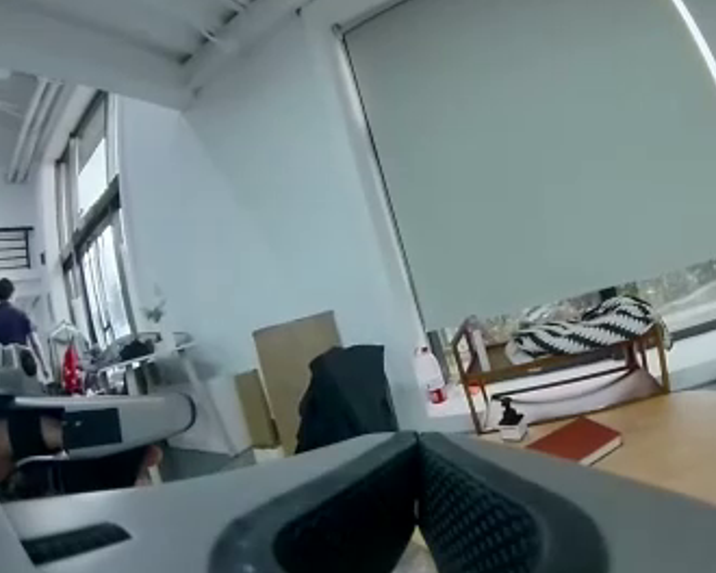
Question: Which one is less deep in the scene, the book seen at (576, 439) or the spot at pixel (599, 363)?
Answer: book seen at (576, 439)

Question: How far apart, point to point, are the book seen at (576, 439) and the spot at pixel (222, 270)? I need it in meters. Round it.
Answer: 2.1

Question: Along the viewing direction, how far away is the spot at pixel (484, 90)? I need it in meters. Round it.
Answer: 1.3

